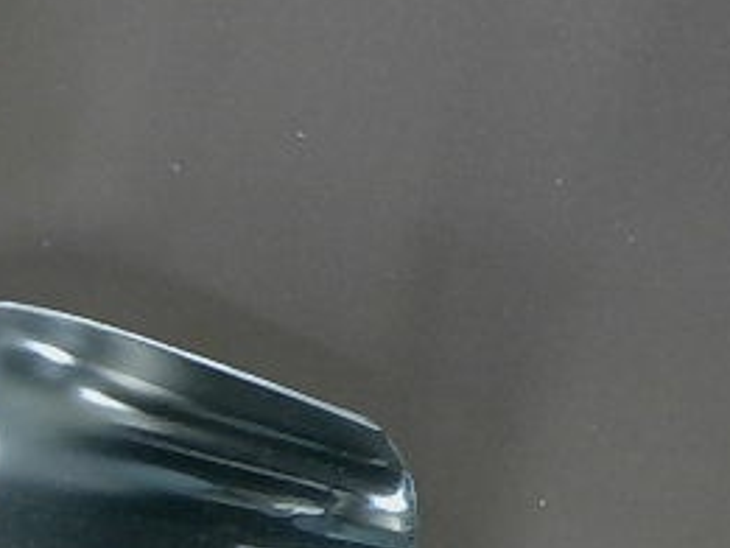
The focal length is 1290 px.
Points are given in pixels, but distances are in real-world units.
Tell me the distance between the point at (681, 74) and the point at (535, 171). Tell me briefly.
About 1.8 inches.
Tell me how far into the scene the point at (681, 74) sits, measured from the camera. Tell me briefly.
The depth is 13.2 inches.
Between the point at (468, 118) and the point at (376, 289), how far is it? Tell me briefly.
Just about 2.0 inches.
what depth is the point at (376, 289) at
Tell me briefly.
13.5 inches.
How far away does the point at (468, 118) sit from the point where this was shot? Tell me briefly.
It's 13.5 inches away.
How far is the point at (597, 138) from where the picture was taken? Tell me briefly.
Its depth is about 13.3 inches.
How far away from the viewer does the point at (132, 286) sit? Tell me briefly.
The depth is 13.9 inches.
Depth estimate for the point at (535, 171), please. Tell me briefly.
Around 13.3 inches.
